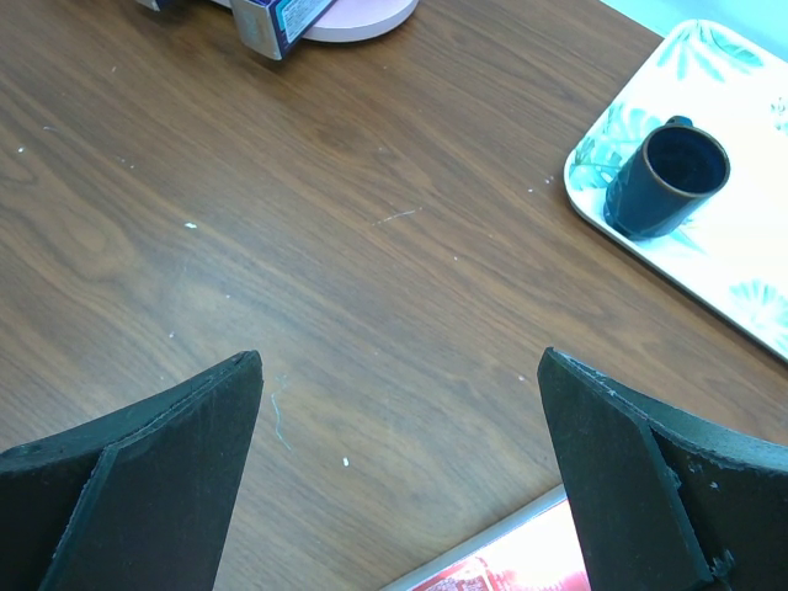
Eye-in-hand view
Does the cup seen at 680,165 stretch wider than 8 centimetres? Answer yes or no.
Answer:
No
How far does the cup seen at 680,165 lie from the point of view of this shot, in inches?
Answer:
Approximately 14.6 inches
